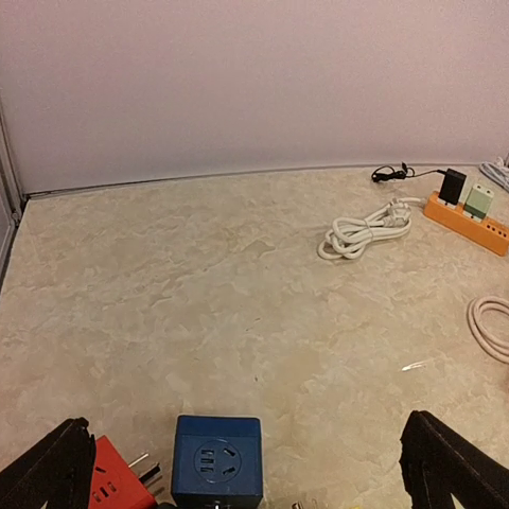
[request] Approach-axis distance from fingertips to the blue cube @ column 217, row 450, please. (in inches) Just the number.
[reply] 3.3
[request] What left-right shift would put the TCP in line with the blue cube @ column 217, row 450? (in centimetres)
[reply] 1.7 to the left
